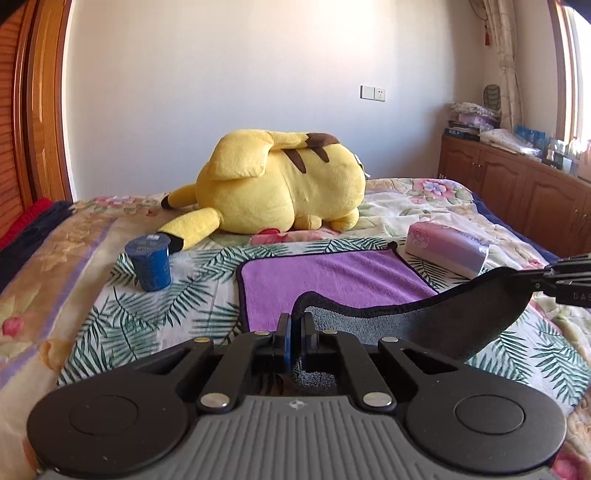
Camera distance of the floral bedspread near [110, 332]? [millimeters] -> Around 272 mm
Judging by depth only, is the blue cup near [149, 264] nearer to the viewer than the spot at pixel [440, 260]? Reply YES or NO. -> YES
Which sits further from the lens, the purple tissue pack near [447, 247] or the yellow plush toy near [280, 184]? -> The yellow plush toy
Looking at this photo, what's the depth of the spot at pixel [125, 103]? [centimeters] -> Around 115.8 cm
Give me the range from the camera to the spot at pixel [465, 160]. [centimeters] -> Around 145.2 cm
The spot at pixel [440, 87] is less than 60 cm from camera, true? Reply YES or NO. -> NO
